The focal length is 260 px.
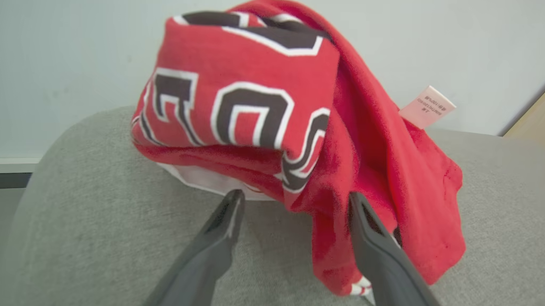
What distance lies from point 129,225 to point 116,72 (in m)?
0.39

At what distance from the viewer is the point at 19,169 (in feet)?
1.62

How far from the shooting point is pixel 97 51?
1.380ft

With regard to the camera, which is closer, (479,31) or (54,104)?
(54,104)

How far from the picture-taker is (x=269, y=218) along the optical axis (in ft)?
0.47

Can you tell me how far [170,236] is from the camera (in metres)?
0.13

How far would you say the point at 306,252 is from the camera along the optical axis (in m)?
0.13

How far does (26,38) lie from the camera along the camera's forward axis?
0.38 metres

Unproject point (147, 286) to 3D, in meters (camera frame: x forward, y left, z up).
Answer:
(0.113, 0.055, -0.059)

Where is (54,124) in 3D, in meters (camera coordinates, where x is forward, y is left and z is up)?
(0.470, 0.371, 0.047)

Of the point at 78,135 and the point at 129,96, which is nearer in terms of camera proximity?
the point at 78,135

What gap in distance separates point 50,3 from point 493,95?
1.05 meters

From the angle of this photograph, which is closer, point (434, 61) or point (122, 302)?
point (122, 302)

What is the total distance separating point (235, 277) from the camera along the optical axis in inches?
4.58

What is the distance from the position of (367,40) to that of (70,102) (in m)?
0.55

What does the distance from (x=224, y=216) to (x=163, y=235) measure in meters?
0.06

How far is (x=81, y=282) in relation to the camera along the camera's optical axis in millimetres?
117

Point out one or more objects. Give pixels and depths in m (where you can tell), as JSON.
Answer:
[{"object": "red lettered garment", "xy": [255, 113]}, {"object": "grey seat", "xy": [90, 245], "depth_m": 0.130}]
